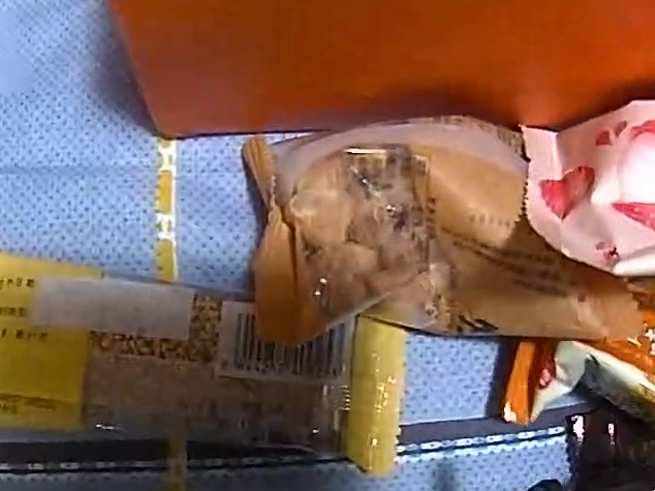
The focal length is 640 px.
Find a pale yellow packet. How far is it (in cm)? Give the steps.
Position in the image: (54, 345)
Endpoints: (170, 437), (187, 286)
Size in the image = √((187 − 170)² + (437 − 286)²) = 152 px
True size ≈ 3.6 cm
Depth = focal length × true size ÷ size in the image = 640 × 3.6 ÷ 152 = 15.2 cm
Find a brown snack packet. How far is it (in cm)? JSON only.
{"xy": [404, 220], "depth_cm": 12.8}
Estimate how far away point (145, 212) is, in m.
0.156
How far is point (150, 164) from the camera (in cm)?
15.8
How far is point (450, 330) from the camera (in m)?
0.145
